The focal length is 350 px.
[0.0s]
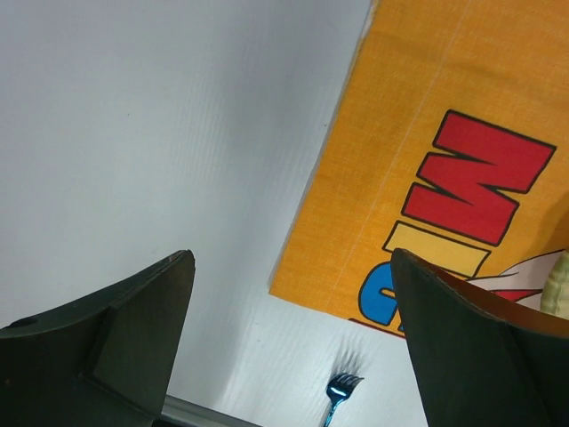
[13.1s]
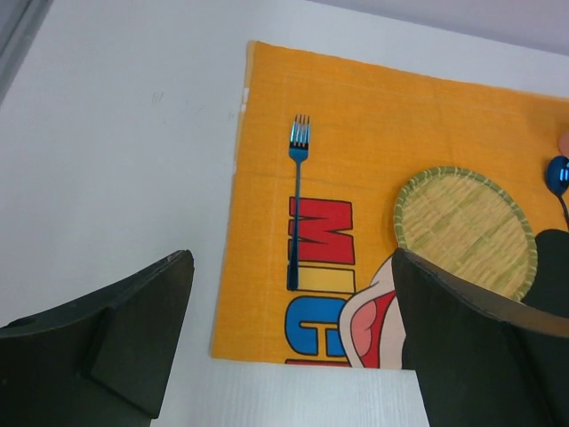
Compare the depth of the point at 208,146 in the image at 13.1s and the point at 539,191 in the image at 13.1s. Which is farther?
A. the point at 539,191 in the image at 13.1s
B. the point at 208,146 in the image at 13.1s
A.
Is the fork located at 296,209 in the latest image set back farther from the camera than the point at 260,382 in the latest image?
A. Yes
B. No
A.
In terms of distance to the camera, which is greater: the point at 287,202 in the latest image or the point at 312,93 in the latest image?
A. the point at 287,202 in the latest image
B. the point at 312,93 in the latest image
B.
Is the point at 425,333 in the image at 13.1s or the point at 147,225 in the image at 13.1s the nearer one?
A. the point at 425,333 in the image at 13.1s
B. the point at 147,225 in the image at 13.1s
A.
